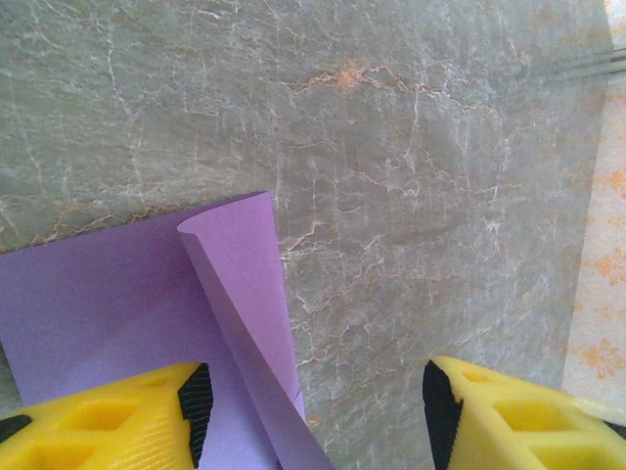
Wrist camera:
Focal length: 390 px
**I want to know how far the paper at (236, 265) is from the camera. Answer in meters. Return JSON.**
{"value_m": 0.146}

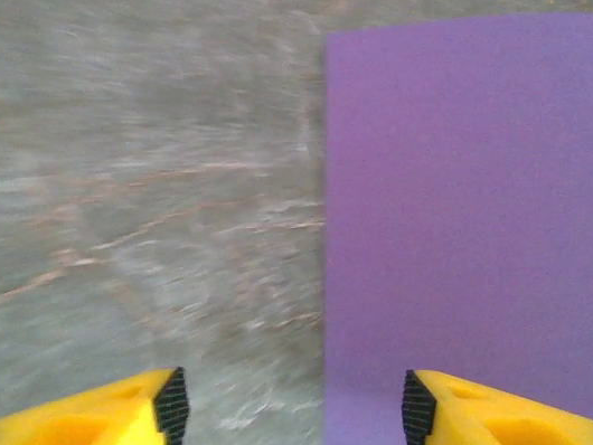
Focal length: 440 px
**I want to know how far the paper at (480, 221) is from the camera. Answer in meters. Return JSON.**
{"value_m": 0.138}

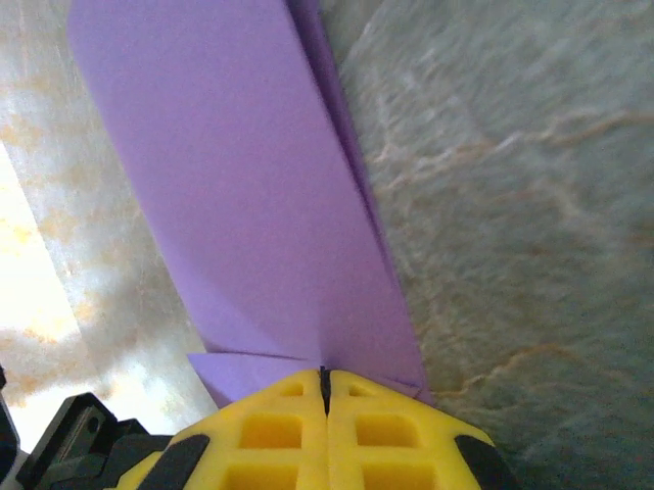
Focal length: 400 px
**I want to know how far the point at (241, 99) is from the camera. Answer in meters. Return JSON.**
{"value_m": 0.084}

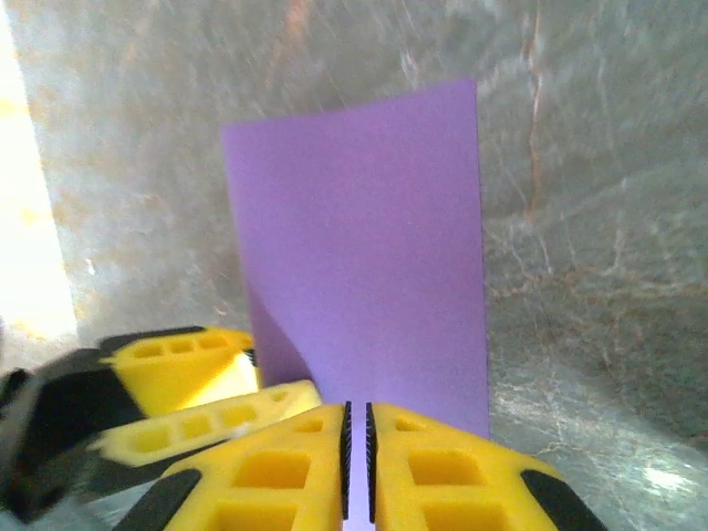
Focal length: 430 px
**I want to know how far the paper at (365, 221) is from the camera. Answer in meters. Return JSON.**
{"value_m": 0.132}

